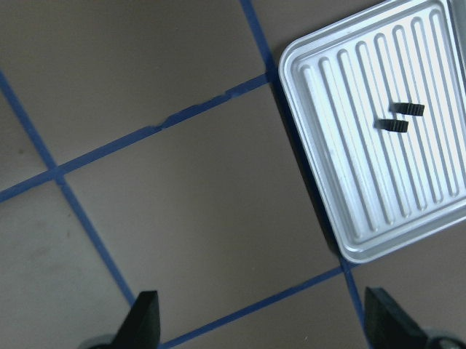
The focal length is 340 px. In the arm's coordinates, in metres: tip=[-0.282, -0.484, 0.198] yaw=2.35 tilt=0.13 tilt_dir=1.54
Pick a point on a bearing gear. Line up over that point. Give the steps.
Bearing gear: pixel (397, 126)
Going straight down, the gripper lands at: (228, 189)
Offset right in the image ~ 0.181 m
Offset up in the image ~ 0.063 m
Image right, in the arm's axes = (cos(yaw), sin(yaw)) = (cos(2.35), sin(2.35)) = (-0.703, 0.711)
Image up, in the arm's axes = (-sin(yaw), cos(yaw)) = (-0.711, -0.703)
Move = offset right * image right + offset up * image up = 0.181 * (-0.703, 0.711) + 0.063 * (-0.711, -0.703) = (-0.172, 0.084) m
Goal = tip + move = (-0.282, -0.484) + (-0.172, 0.084) = (-0.454, -0.400) m
Distance to move = sqrt((-0.172)**2 + 0.084**2) = 0.191 m
Lined up before moving (within 0.02 m)? 0.191 >= 0.02, so no
